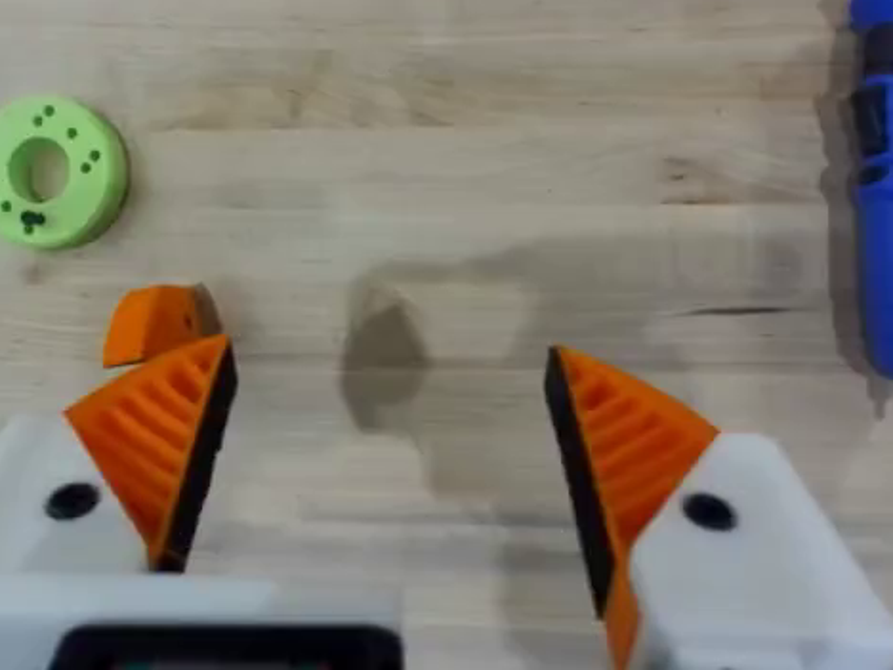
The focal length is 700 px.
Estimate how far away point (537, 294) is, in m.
0.390
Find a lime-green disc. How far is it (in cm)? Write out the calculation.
Location: (42, 123)
Edge pixels: (48, 96), (48, 247)
Apparent size = 247 - 96 = 151 px
Real size: about 8.6 cm
Distance = focal length * real size / apparent size = 700 * 8.6 / 151 = 39.9 cm
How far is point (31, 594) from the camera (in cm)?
11.7
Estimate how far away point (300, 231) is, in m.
0.404
